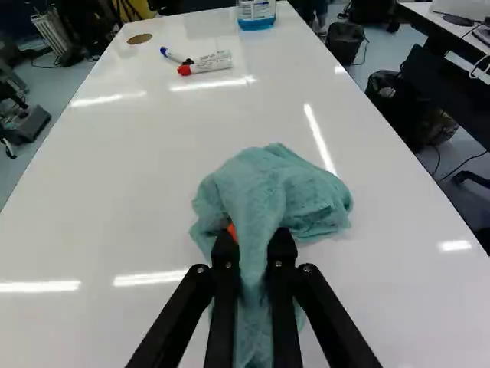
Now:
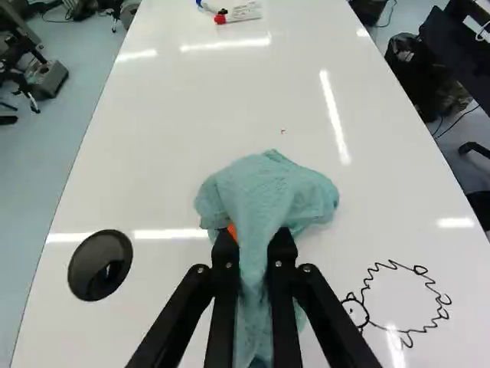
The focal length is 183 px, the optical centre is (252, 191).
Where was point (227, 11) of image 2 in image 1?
[192, 62]
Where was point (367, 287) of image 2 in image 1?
out of view
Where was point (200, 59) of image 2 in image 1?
[156, 117]
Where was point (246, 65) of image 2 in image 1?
[211, 124]
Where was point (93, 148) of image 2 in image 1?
out of view
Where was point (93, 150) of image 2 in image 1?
out of view
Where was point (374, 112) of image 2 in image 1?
[381, 185]
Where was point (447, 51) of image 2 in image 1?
[436, 88]
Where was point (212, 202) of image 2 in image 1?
moved
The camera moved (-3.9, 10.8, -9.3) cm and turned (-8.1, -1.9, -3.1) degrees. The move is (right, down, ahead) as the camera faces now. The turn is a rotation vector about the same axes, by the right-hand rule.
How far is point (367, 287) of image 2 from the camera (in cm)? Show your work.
Same point in image 1: out of view, so can't triangulate
Depth ≈ 20.7 cm
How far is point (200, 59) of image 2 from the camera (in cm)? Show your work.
Same point in image 1: (156, 117)
Lens distortion: small
Corrected for the turn = (156, 117) rotated by (8.1, 1.9, 3.1) degrees = (162, 81)
Shift in x = 162 - 200 = -38 px
Pixels from centre = 162 - 252 = -90 px
Depth = (focal length × move right - pixels from centre × move ahead) / shift = (183 × (-3.9) - (-90) × (-9.3)) / (-38) = (-713.7 - 837) / (-38) = -1550.7 / (-38) = 40.8 cm
